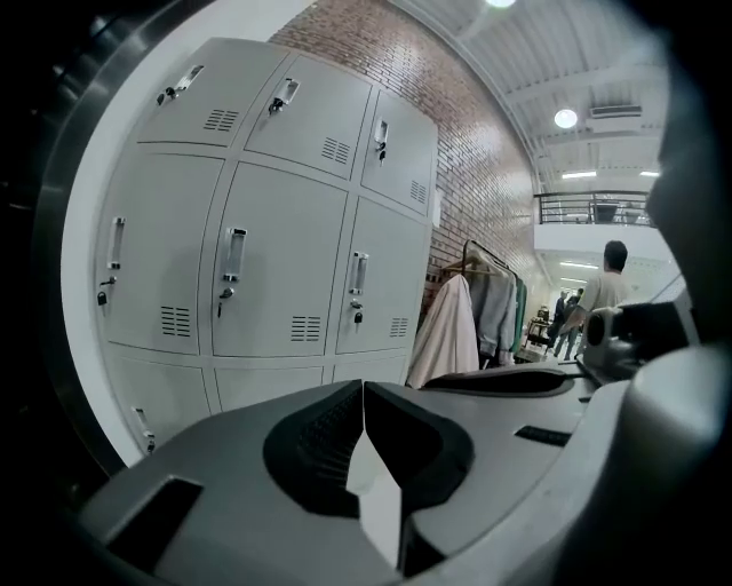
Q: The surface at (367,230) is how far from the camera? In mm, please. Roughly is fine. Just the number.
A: 449
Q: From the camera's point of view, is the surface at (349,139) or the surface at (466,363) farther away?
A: surface at (466,363)
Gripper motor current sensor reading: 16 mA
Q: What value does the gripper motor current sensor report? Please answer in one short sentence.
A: The gripper motor current sensor reports 16 mA.
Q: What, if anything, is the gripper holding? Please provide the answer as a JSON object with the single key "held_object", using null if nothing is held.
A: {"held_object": null}
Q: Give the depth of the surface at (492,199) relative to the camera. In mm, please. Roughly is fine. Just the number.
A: 1776
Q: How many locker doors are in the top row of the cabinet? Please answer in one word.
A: Three
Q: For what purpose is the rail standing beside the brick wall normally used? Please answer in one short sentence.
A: It is normally used for hanging garments such as coats and jackets.
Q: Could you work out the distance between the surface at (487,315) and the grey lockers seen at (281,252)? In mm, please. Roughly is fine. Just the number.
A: 1372
